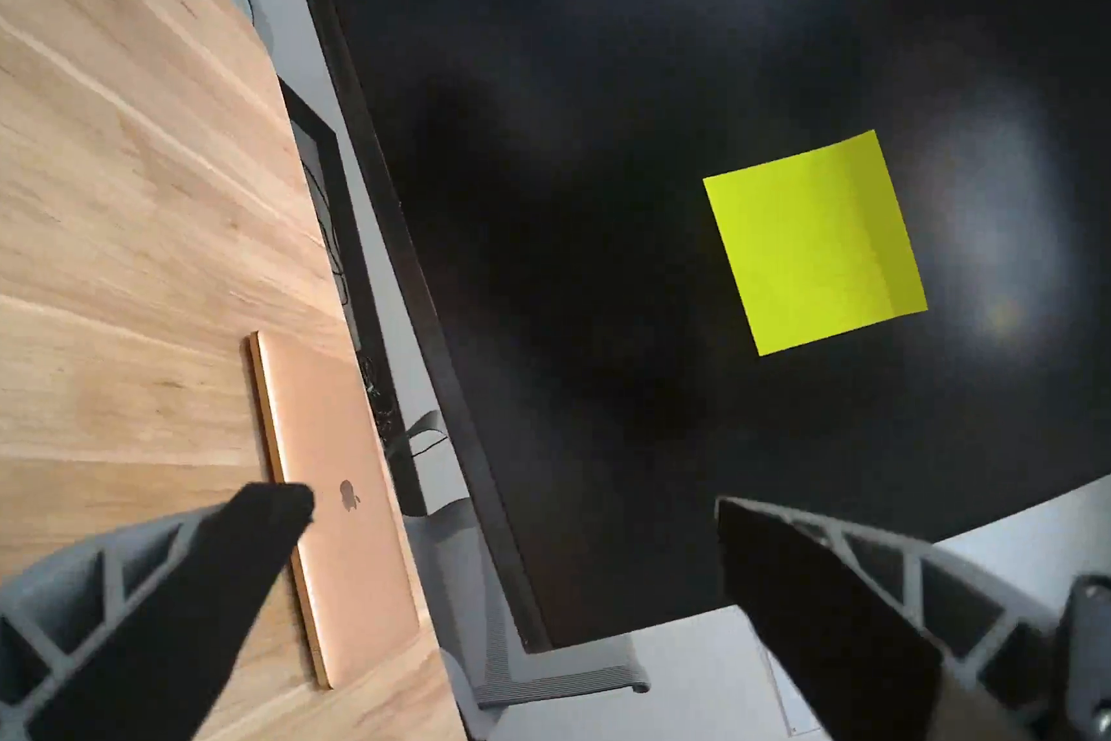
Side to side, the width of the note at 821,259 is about 7.4 cm.
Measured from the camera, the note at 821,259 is 25.5 cm away.
